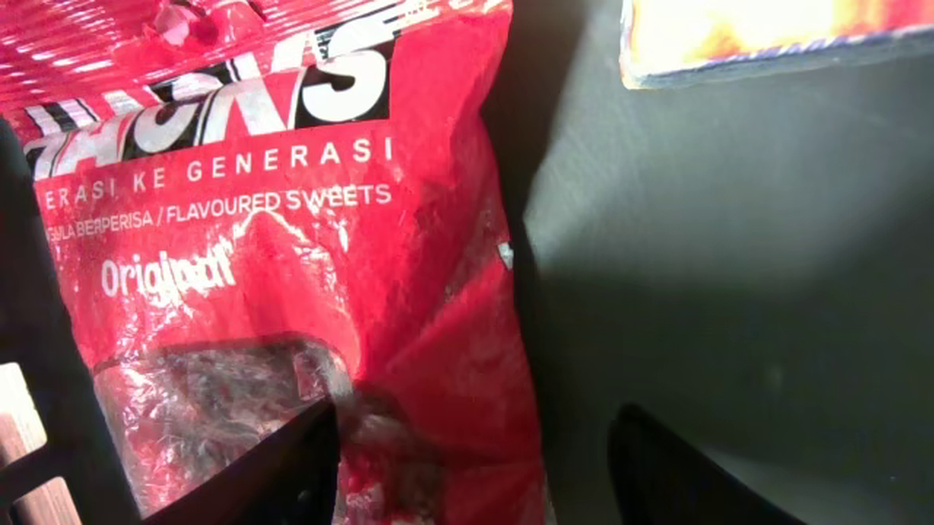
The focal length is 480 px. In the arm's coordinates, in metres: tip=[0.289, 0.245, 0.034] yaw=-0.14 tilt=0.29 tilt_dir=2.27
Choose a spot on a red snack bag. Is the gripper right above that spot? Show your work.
Red snack bag: pixel (260, 155)
Spot straight below the gripper: (466, 430)
Gap right in the picture ≈ -0.037 m
Gap up in the picture ≈ 0.053 m
Picture right, in the arm's axes = (cos(yaw), sin(yaw)) = (cos(-0.14), sin(-0.14)) = (0.990, -0.140)
Picture up, in the arm's axes = (-sin(yaw), cos(yaw)) = (0.140, 0.990)
Move = gap right × picture right + gap up × picture up = -0.037 × (0.990, -0.140) + 0.053 × (0.140, 0.990) = (-0.029, 0.058) m
New position = tip + move = (0.289, 0.245) + (-0.029, 0.058) = (0.260, 0.303) m
Distance to move = √((-0.029)² + 0.058²) = 0.065 m
Lined up (within 0.02 m)? 0.065 ≥ 0.02, so no
